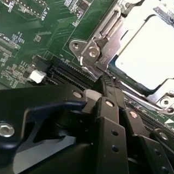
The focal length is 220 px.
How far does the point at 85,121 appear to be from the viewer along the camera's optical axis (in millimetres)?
111

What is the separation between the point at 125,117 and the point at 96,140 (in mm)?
38

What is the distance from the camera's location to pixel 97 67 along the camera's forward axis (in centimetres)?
15.9

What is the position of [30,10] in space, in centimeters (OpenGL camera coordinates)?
(-3.8, 5.2, -15.0)

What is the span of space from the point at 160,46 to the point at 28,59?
96mm

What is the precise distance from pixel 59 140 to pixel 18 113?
0.035m

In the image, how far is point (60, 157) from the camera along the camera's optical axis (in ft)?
0.243

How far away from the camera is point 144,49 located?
14.8 centimetres

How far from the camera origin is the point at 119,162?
7.5 cm

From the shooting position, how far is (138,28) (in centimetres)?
14.2

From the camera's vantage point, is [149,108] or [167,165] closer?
[167,165]

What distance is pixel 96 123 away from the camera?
0.321 ft

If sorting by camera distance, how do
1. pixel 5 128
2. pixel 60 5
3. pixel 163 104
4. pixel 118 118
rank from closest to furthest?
pixel 5 128 → pixel 118 118 → pixel 60 5 → pixel 163 104

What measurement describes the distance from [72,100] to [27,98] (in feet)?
0.076

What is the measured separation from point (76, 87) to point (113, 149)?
0.146 feet

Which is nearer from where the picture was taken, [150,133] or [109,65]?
[150,133]

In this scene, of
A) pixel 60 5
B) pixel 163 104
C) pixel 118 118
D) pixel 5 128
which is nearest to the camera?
pixel 5 128

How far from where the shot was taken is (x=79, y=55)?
0.526ft

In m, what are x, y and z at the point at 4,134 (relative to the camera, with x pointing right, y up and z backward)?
(-0.026, -0.015, -0.068)

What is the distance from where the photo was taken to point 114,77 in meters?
0.163

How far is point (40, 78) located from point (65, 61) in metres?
0.024

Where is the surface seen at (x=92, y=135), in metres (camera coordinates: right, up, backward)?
(0.002, -0.021, -0.094)

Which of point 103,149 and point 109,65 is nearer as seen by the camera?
point 103,149
